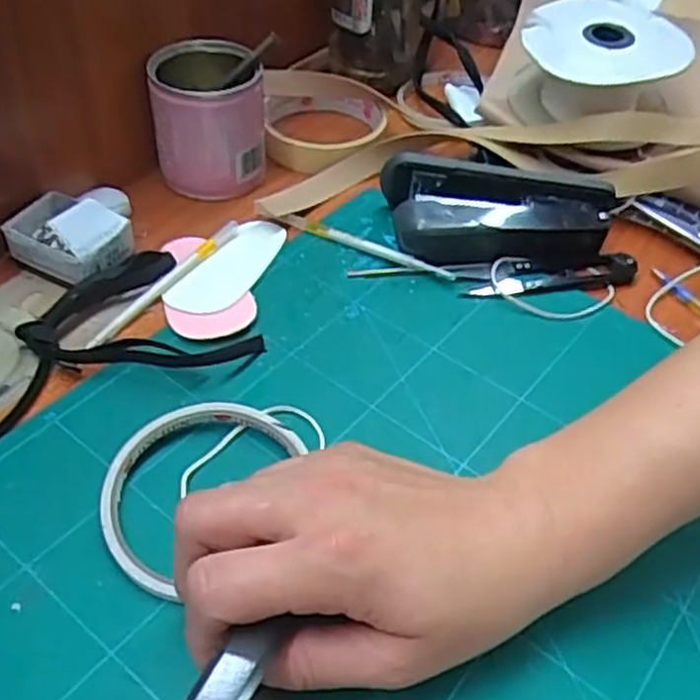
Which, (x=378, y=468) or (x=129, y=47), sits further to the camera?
(x=129, y=47)

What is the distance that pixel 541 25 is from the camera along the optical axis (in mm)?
473

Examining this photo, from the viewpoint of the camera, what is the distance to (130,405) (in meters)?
0.35

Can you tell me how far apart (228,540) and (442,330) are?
0.588 feet

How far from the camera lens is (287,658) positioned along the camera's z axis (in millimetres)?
248

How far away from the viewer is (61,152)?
433 mm

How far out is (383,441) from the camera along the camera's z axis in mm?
345

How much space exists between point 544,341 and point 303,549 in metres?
0.20

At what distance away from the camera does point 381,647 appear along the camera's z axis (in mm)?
248

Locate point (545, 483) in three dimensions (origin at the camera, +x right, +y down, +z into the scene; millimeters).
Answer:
(69, 47, 275)

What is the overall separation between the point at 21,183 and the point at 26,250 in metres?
0.04

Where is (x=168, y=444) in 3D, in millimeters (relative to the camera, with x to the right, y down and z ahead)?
(-79, 41, 335)

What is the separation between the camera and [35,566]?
295 millimetres

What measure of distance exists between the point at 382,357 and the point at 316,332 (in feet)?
0.12

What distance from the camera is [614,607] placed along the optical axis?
0.30 m

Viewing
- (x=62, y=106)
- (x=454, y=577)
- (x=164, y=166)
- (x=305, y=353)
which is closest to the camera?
(x=454, y=577)

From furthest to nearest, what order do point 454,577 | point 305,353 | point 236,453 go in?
point 305,353 → point 236,453 → point 454,577

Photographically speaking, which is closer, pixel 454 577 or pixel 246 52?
pixel 454 577

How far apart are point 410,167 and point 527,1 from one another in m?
0.21

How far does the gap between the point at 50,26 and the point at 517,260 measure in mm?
272

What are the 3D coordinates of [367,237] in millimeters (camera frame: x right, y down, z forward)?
(10, -65, 446)

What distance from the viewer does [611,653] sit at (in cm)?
28.4

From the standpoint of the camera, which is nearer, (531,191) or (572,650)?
(572,650)
